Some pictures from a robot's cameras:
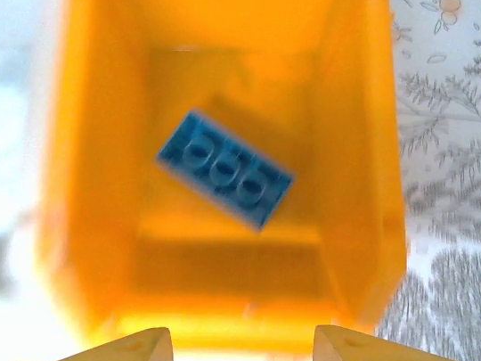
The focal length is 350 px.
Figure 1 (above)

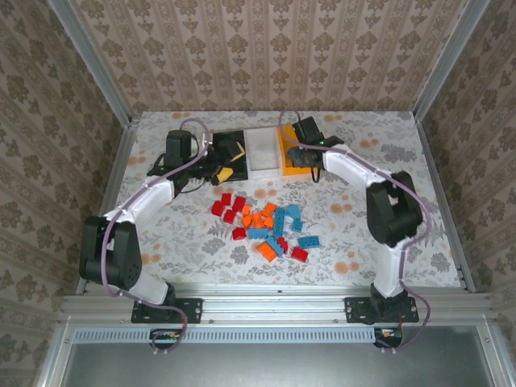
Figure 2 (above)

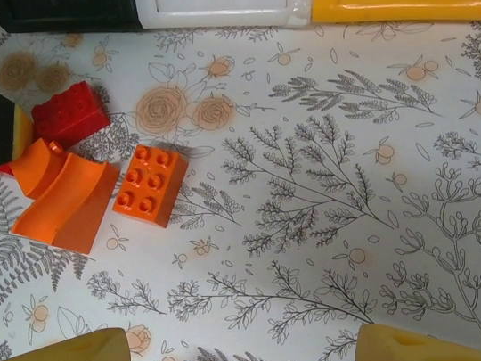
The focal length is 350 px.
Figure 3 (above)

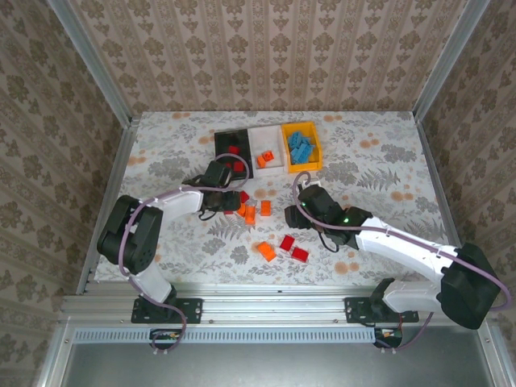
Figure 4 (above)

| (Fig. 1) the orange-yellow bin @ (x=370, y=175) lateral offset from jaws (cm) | 4.7 right |
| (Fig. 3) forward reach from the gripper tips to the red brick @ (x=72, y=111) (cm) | 18.8 |
